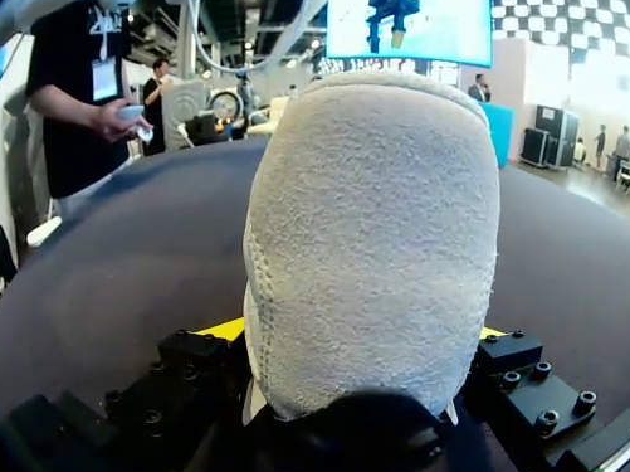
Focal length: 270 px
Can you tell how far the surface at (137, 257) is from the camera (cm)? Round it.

22 cm

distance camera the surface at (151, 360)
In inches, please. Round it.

5 in

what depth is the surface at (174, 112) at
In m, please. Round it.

2.52 m

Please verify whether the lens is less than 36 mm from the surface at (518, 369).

no

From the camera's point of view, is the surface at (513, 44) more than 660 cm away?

no

